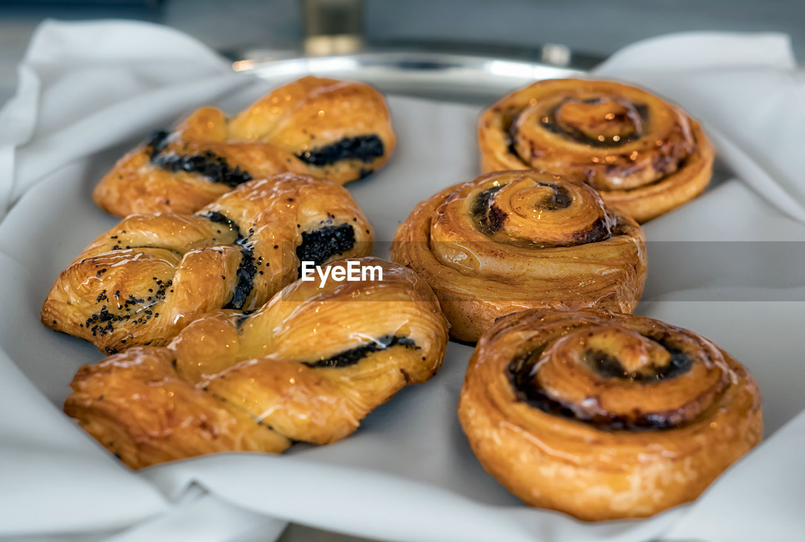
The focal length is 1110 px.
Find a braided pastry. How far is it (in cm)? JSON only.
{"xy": [267, 371], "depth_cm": 33.6}
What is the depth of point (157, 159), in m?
0.44
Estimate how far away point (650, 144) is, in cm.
44.5
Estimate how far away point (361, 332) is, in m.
0.35
